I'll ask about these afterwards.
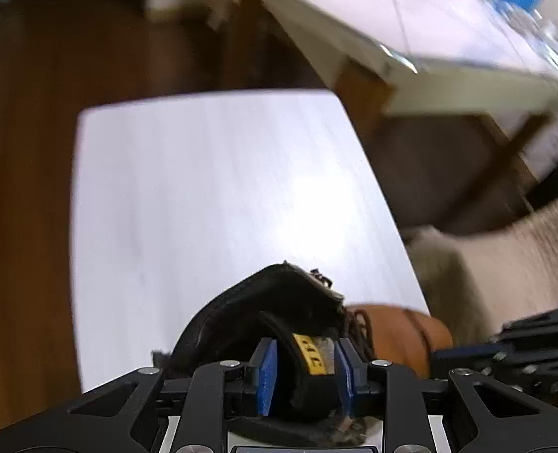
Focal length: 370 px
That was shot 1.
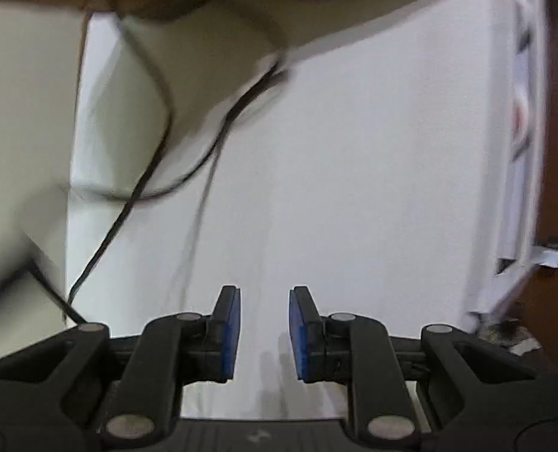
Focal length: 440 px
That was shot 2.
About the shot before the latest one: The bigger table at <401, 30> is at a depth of 58.3 centimeters.
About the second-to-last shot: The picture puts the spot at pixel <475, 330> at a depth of 76.2 centimeters.
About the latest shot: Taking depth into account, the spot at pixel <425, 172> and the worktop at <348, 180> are 4.2 centimeters apart.
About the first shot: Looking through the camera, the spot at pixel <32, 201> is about 104.7 centimeters away.
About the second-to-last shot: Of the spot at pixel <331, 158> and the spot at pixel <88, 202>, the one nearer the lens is the spot at pixel <88, 202>.
